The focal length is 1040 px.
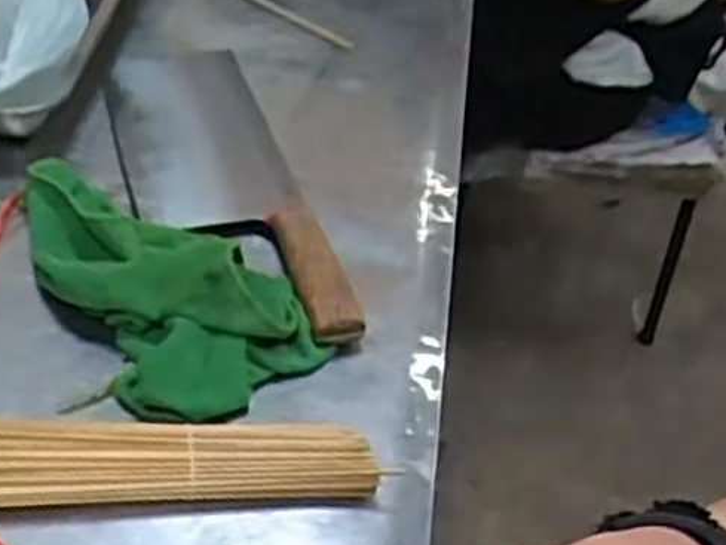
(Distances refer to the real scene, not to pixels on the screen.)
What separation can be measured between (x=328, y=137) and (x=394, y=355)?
0.792 feet

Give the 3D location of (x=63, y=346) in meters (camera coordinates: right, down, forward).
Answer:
(-0.175, 0.043, 0.600)

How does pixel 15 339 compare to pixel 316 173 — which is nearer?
pixel 15 339

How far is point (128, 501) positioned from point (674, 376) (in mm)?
1107

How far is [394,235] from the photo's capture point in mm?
685

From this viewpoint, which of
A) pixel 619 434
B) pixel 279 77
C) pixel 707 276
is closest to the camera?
pixel 279 77

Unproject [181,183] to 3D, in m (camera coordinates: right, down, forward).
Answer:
(-0.122, -0.060, 0.700)

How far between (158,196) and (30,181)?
3.26 inches

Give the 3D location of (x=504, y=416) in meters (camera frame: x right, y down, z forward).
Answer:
(0.188, 0.193, 1.407)

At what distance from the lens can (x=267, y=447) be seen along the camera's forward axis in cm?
51.4

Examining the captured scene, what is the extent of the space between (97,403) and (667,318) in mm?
1126

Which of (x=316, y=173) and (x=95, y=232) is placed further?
(x=316, y=173)

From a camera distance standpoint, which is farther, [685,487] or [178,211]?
[685,487]

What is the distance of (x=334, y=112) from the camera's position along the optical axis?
2.683ft

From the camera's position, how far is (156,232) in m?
0.649

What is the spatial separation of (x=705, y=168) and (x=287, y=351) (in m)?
0.874

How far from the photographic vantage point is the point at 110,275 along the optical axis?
0.596 meters

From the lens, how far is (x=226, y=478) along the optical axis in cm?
50.9

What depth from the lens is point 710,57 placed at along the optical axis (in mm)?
1312

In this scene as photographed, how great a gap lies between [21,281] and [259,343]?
16.7 cm

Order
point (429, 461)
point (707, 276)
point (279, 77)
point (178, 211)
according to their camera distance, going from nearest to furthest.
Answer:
point (429, 461)
point (178, 211)
point (279, 77)
point (707, 276)

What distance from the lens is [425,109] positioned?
2.690 ft

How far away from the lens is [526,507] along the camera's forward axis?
4.435 ft
